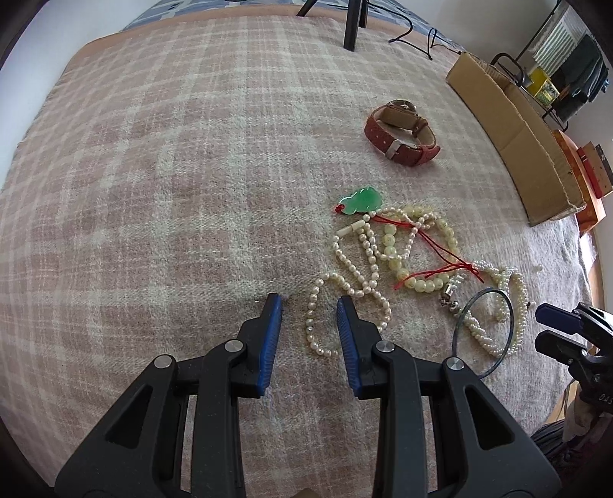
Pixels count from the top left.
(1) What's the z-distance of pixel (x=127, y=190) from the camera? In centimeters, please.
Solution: Depth: 12.0 centimeters.
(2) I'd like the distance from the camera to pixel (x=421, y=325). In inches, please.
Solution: I'd estimate 5.1 inches.
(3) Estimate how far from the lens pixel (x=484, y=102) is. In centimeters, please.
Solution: I'd say 20.1 centimeters.
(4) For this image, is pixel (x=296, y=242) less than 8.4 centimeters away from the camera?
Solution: Nope.
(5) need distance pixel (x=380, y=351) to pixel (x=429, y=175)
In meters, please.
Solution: The distance is about 0.149 meters.
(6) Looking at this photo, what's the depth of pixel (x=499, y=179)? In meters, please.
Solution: About 0.192 meters.
